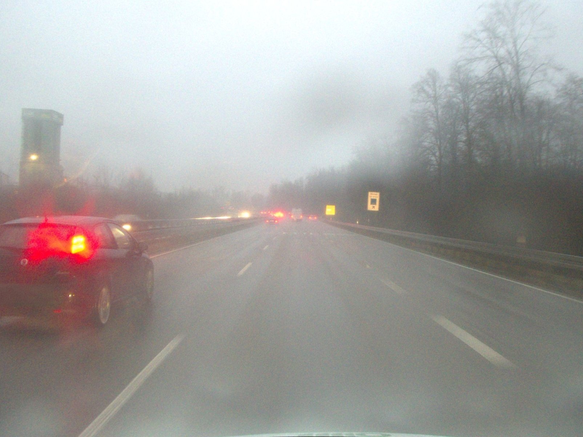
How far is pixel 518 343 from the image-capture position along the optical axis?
7371mm

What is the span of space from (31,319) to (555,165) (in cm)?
2968

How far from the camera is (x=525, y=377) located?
5.87 metres

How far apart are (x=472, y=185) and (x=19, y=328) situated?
3170 centimetres

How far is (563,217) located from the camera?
21.5 meters

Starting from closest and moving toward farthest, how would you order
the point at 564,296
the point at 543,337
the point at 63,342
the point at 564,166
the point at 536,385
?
the point at 536,385
the point at 63,342
the point at 543,337
the point at 564,296
the point at 564,166

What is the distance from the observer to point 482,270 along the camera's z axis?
17964 mm

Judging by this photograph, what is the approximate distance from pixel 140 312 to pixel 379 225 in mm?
53733

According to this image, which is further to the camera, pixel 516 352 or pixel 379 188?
pixel 379 188

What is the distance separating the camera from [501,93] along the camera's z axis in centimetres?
3105

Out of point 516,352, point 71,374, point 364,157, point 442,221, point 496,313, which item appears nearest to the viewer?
point 71,374

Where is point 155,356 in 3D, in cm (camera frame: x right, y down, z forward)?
(-145, 142, 639)

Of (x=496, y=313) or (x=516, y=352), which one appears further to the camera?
(x=496, y=313)

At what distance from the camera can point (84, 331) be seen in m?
7.10

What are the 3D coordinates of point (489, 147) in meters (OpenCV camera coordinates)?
(10.70, -3.66, 31.36)

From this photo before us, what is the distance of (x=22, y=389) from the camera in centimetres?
530

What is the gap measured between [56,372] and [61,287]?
83cm

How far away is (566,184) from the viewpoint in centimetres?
2196

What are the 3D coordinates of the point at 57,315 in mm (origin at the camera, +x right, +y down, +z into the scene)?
(-2466, 975, 6311)

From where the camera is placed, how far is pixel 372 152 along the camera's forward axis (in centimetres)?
6141

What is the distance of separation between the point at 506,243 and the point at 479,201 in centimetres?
1414

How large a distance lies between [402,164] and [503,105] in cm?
2991

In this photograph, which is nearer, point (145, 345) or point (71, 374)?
point (71, 374)
